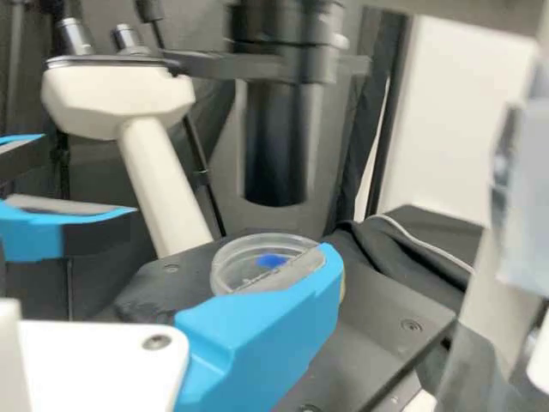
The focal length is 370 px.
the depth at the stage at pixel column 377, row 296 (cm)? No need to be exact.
The camera is 28cm from the stage at pixel column 377, row 296.
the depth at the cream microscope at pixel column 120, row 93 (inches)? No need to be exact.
Estimated at 15in.
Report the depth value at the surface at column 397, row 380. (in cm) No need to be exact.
Its depth is about 22cm.
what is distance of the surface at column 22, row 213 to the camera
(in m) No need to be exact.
The camera is 0.25m from the surface at column 22, row 213.
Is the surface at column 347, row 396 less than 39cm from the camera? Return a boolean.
True
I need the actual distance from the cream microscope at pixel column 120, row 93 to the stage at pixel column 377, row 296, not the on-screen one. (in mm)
The distance is about 311mm.
